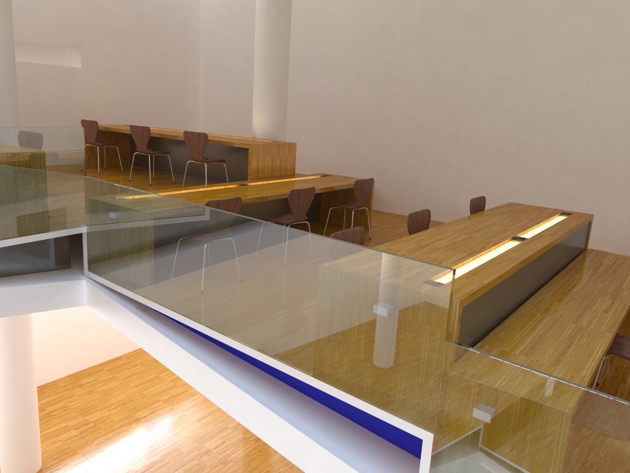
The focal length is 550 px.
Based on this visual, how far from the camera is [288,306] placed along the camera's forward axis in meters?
2.96

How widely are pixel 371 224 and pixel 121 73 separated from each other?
183 inches

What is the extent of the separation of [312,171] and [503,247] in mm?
5199

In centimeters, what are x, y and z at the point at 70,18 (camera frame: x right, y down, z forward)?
(-342, -304, 762)

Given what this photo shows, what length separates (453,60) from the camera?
22.7 feet

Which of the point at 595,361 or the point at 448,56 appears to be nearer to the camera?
the point at 595,361

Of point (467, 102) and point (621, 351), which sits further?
point (467, 102)

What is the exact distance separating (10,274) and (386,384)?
3.10 m

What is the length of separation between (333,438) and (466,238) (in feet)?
5.17

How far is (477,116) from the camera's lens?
683 cm

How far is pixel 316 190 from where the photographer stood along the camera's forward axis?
5.50 m

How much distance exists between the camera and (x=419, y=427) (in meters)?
2.51

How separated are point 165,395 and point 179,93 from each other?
195 inches

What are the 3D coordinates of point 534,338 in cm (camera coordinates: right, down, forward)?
(115, 53, 285)

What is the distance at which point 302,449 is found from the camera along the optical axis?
117 inches

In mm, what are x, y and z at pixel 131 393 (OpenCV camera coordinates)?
(-2763, 2356, 8210)

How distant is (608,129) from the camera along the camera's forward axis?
19.7 ft

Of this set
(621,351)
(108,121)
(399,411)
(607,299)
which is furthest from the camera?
(108,121)

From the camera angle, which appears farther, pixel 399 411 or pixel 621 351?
pixel 621 351

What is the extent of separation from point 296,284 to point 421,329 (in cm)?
75

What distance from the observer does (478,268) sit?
9.65ft

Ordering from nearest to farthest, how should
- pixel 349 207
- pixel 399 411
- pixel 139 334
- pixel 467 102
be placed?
pixel 399 411
pixel 139 334
pixel 349 207
pixel 467 102

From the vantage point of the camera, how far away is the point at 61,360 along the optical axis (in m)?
8.48
